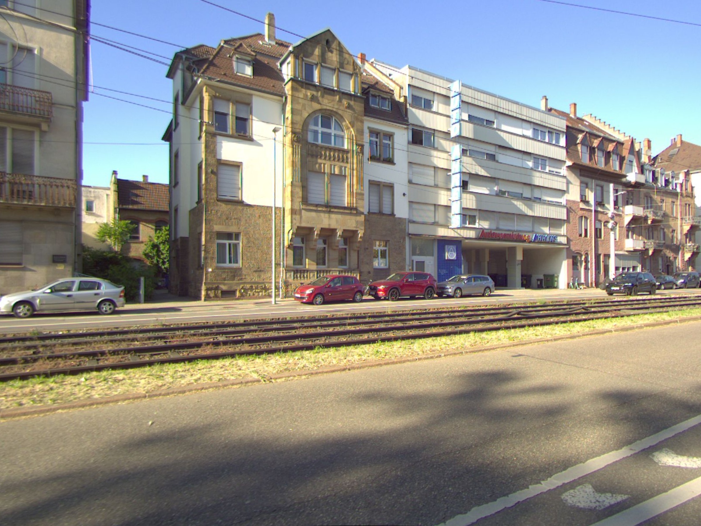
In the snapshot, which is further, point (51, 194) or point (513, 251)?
point (513, 251)

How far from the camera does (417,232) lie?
31.6 m

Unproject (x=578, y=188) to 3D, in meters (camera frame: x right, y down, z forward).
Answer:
(23.36, -7.33, 43.37)

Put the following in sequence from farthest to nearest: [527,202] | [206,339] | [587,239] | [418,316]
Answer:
[587,239] → [527,202] → [418,316] → [206,339]

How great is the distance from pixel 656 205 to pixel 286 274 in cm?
4955

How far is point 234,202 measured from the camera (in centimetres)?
2487

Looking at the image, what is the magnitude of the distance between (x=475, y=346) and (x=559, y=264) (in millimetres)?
38551

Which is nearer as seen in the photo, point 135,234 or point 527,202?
point 527,202

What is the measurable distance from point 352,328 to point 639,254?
51.6 m

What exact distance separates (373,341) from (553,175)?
128 feet

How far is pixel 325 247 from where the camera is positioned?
91.7 ft

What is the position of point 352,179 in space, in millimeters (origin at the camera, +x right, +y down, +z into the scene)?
(100, -5182, 27953)

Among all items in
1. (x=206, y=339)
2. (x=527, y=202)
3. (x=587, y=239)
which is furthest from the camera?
(x=587, y=239)

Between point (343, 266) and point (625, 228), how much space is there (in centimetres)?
3772

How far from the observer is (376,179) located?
3014 cm

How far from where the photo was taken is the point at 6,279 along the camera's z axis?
19.7m

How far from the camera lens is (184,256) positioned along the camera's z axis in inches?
1090

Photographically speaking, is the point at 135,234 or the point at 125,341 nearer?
the point at 125,341

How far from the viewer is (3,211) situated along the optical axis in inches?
773

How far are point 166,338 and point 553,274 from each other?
132 ft

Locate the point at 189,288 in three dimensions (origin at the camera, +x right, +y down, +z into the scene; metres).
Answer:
(-9.78, 1.46, 26.55)

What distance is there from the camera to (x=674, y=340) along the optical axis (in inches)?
331

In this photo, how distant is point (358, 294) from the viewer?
24162 mm
